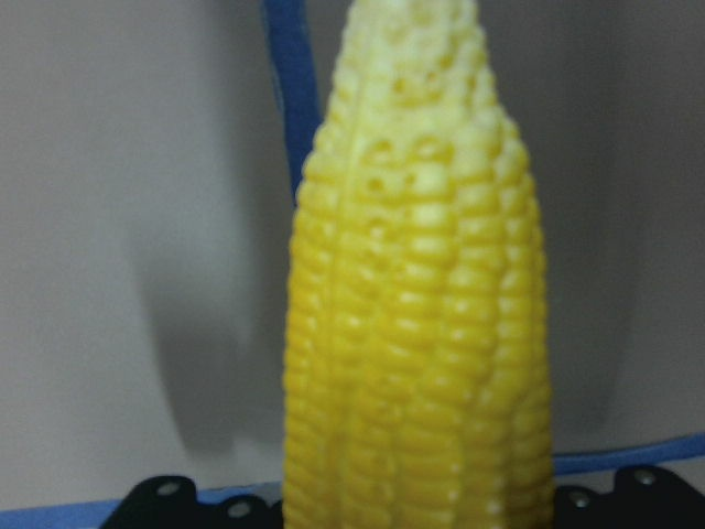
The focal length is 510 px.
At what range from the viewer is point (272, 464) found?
0.514 feet

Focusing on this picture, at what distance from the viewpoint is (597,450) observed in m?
0.157

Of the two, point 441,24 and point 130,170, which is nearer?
point 441,24

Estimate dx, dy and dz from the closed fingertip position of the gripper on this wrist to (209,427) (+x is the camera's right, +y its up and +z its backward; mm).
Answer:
(-56, 10, 8)

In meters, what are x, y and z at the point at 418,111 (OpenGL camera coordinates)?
(0.010, 0.026, -0.084)

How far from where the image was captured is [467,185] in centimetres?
8.5

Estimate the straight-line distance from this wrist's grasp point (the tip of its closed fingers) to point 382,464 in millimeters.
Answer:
75

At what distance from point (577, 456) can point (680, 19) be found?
0.404ft

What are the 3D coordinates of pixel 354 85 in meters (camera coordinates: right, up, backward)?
(0.000, 0.031, -0.088)

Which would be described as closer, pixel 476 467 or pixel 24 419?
pixel 476 467

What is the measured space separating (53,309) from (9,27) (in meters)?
0.072

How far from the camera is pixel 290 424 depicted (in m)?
0.101

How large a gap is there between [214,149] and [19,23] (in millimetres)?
52

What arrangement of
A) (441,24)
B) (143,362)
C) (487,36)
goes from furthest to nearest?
(143,362) > (487,36) > (441,24)

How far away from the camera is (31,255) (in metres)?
0.136

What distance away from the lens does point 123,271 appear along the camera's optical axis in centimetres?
13.8

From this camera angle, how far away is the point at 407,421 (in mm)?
87

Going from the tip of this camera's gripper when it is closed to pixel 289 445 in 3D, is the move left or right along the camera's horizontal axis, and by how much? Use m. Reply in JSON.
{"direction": "left", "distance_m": 0.026}

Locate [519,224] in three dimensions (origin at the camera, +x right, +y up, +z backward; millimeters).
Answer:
(28, 7, -88)

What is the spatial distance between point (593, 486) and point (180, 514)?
12.5 centimetres

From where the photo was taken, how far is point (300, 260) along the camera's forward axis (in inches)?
3.82

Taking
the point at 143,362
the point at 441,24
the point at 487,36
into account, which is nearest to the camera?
the point at 441,24

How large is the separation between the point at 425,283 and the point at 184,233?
0.250 feet

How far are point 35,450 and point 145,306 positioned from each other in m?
0.061

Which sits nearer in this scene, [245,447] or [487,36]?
[487,36]

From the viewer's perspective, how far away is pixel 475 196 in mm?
85
